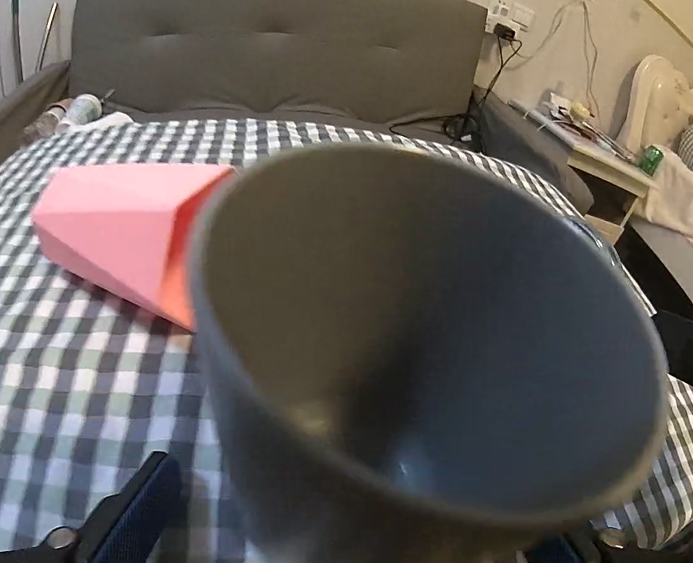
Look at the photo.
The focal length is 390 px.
Are the camera and pixel 56,443 separated by more than 4.5 cm? Yes or no? yes
Tell me whether pixel 116,523 is closer to the camera than the checked table @ 5,369. Yes or no? yes
I'd like to know the distance between pixel 364,255 and the checked table @ 5,369. A rough figure will do. about 16 cm
